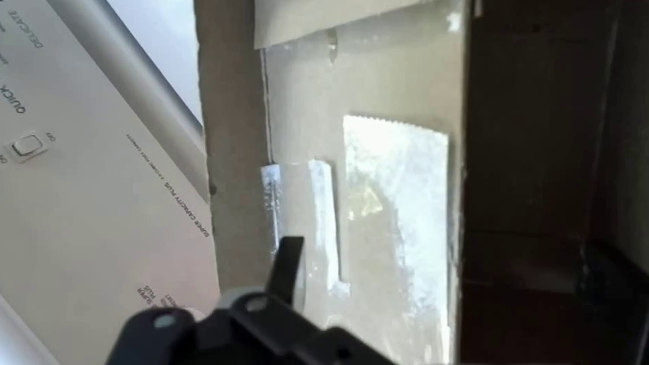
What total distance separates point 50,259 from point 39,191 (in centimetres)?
4.7

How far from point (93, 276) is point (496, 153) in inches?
11.43

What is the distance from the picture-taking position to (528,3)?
32.8 cm

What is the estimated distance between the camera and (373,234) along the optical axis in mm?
178

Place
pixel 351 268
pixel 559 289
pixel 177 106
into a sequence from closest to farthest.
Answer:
pixel 351 268 → pixel 559 289 → pixel 177 106

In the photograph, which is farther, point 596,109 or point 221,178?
point 596,109

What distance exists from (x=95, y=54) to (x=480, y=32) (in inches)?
11.57

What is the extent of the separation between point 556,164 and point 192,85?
0.284m

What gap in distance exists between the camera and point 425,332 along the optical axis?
0.566ft

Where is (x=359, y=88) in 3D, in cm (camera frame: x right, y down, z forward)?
(1.2, -3.1, 17.0)

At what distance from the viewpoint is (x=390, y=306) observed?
18.1cm

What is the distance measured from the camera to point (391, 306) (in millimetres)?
180

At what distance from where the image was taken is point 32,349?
0.987 ft

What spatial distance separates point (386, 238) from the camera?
17.5 cm

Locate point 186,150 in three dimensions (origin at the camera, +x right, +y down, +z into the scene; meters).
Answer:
(-0.112, -0.026, 0.418)

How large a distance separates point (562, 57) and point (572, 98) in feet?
0.092

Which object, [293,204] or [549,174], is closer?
[293,204]

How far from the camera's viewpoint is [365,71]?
167 millimetres

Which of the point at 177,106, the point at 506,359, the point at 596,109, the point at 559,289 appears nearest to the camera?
the point at 506,359

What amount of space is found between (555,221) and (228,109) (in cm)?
27.2

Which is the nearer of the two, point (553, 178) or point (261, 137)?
point (261, 137)

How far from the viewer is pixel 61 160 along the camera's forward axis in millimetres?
360

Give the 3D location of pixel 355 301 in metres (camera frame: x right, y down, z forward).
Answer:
(0.012, 0.046, 0.191)
